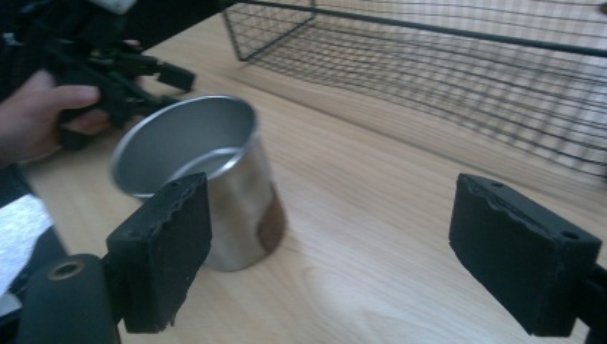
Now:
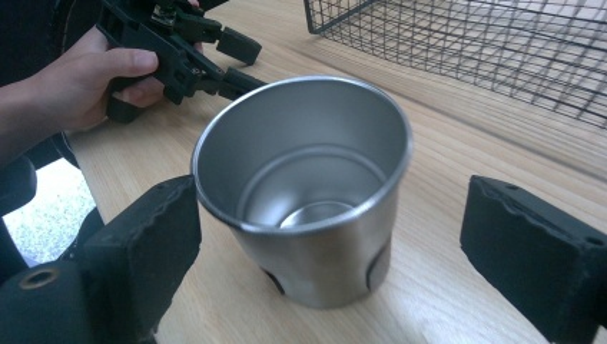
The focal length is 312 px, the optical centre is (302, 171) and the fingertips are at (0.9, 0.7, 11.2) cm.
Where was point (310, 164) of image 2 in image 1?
[218, 162]
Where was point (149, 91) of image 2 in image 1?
[96, 119]
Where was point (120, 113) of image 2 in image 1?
[72, 142]
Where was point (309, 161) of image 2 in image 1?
[218, 160]
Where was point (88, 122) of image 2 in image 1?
[41, 151]
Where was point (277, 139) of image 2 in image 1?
[188, 145]
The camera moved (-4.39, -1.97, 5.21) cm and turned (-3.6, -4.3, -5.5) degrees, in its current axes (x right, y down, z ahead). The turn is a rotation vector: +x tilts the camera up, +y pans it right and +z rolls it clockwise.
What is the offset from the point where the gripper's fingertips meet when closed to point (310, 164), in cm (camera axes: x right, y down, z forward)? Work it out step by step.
In image 1: (218, 162)
Lens distortion: small
Corrected for the turn = (218, 162) rotated by (3.6, 4.3, 5.5) degrees = (244, 136)
Disparity in x = 244 - 310 = -66 px
Pixels from centre = 244 - 302 = -58 px
Depth = (focal length · move right - pixels from centre · move ahead) / disparity = (312 · (-4.39) - (-58) · 5.21) / (-66) = (-1369.68 - (-302.18)) / (-66) = -1067.5 / (-66) = 16.2 cm
Right of the camera = (x - centre x) · depth / focal length = (310 - 302) · 16.2 / 312 = 0.4 cm
Down from the camera = (y - centre y) · depth / focal length = (164 - 171) · 16.2 / 312 = -0.4 cm
From the fingertips = (right, down, depth) - fingertips = (0.4, -0.4, 16.2) - (0.9, 0.7, 11.2) = (-0.5, -1.1, 5.0) cm
If I closed now, would that point be between the fingertips? no
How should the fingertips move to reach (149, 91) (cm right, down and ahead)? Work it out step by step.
In image 1: (96, 119)
Lens distortion: small, but the shift is too small to rely on once the turn is undone
Estimated depth ≈ 26.2 cm
Right of the camera ≈ -13.0 cm
Down from the camera ≈ -6.8 cm
From the fingertips = (right, down, depth) - fingertips = (-13.0, -6.8, 26.2) - (0.9, 0.7, 11.2) = (-13.9, -7.5, 15.0) cm
If I closed now, would that point be between the fingertips? no
